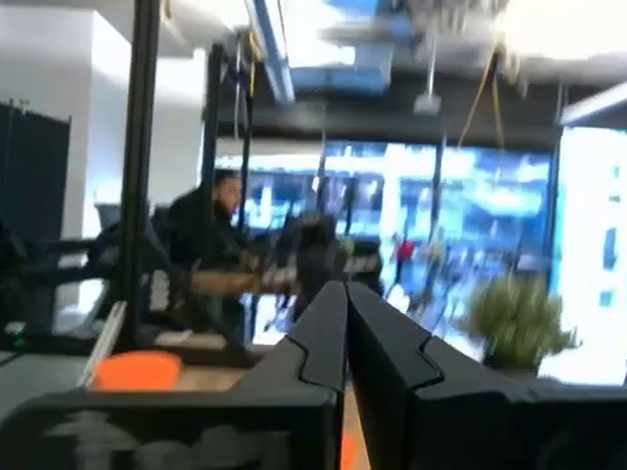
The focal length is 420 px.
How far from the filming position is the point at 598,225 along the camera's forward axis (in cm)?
433.4

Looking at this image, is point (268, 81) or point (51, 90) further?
point (268, 81)

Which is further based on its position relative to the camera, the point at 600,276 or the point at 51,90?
the point at 600,276

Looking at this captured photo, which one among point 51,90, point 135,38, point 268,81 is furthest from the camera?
point 268,81

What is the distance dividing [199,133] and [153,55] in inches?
140.78

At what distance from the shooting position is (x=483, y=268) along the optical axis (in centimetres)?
435.3

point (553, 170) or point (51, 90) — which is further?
point (553, 170)

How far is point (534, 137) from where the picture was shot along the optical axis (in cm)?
433.2

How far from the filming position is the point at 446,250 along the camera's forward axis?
4.321 m

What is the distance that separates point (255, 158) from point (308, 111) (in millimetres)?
727

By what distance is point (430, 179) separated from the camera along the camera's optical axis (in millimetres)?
4342

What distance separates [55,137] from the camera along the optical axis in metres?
3.151

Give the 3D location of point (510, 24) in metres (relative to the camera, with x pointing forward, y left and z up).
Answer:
(3.462, -1.621, 1.738)

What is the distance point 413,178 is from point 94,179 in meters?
2.952

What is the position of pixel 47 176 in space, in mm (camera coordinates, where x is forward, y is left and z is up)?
(3096, 1948, 427)

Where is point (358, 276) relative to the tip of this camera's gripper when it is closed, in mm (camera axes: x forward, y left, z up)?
(513, -55, -42)

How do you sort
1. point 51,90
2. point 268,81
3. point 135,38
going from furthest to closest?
point 268,81, point 51,90, point 135,38

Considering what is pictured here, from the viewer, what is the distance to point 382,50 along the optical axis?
12.060 ft

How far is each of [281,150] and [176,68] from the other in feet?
4.245

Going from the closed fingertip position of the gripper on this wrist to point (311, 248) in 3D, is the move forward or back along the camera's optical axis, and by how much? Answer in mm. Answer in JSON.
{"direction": "forward", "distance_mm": 507}

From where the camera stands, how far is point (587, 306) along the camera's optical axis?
4329mm

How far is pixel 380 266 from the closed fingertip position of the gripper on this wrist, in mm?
528

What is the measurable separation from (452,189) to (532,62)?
141.0 cm

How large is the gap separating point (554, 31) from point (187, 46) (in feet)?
10.980

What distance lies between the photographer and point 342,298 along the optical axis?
9.3 cm

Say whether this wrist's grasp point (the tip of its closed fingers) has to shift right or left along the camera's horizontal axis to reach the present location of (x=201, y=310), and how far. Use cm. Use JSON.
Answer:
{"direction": "left", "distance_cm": 21.2}

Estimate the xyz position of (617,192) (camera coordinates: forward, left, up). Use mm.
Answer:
(4330, -3129, 438)
